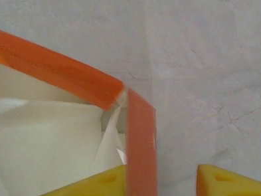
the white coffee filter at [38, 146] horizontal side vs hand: left
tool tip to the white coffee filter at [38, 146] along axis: 0.078 meters
